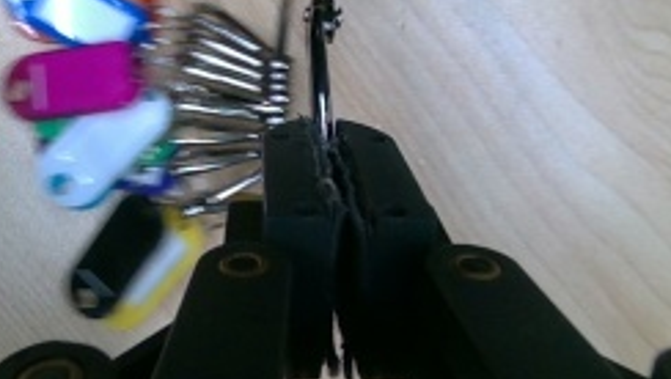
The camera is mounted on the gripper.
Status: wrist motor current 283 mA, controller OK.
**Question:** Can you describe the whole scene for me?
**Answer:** A black two-jaw gripper reaches in from the bottom over a light wood-look surface, with a thin shiny metal piece at its jaw tips. To the left is a blurry bunch of colourful plastic tags, with a row of metal clips or rings beside them.

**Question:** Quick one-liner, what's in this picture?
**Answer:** A black gripper holding a thin metal piece over a pale tabletop, next to a bunch of colourful tags with metal fittings.

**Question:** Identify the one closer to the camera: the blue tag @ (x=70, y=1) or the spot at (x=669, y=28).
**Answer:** the blue tag @ (x=70, y=1)

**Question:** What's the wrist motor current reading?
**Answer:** The wrist motor current is 283 mA.

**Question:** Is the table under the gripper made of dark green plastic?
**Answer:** No, the surface is a light, pale wood-look one.

